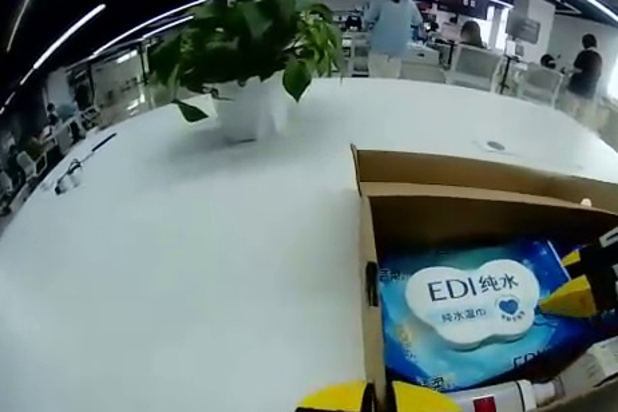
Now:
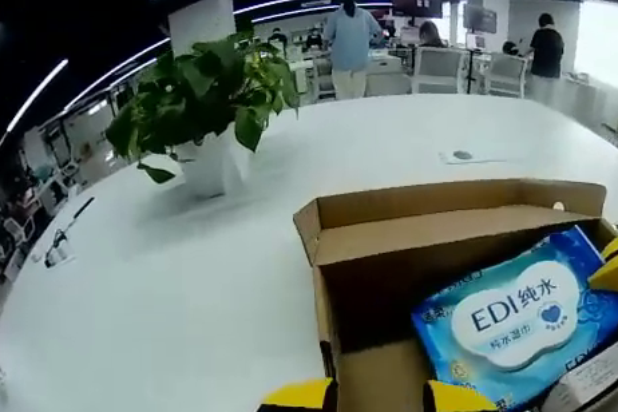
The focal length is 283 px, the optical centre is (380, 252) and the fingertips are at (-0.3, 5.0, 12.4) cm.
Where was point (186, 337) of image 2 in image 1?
[199, 269]
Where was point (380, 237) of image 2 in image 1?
[426, 189]
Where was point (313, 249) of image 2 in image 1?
[361, 186]
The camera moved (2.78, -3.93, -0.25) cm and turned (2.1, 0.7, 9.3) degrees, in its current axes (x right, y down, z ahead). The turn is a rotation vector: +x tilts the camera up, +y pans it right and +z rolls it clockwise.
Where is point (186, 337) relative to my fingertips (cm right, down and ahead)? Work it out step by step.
Same point in image 1: (199, 269)
Lens distortion: too large to triangulate
Depth by eye ~ 25.1 cm
Right of the camera ~ -21.7 cm
Down from the camera ~ 9.5 cm
From the fingertips = (right, down, depth) - fingertips = (-21.7, 9.5, 25.1) - (-0.3, 5.0, 12.4) = (-21.4, 4.5, 12.7) cm
Would closing now pinch that exact spot? no
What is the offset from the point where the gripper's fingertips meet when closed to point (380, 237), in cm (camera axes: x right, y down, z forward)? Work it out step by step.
Same point in image 1: (426, 189)
Lens distortion: small
Without the rotation = (426, 189) rotated by (-2.1, -0.7, -9.3) degrees = (412, 194)
Disparity in y = 194 - 237 = -43 px
Pixels from centre = 194 - 252 = -58 px
Depth = (focal length * move down - pixels from centre * move ahead) / disparity = (283 * (-3.93) - (-58) * (-0.25)) / (-43) = (-1112.19 - 14.5) / (-43) = -1126.69 / (-43) = 26.2 cm
Right of the camera = (x - centre x) * depth / focal length = (380 - 380) * 26.2 / 283 = 0.0 cm
Down from the camera = (y - centre y) * depth / focal length = (237 - 252) * 26.2 / 283 = -1.4 cm
From the fingertips = (right, down, depth) - fingertips = (0.0, -1.4, 26.2) - (-0.3, 5.0, 12.4) = (0.3, -6.4, 13.8) cm
Would closing now pinch that exact spot? no
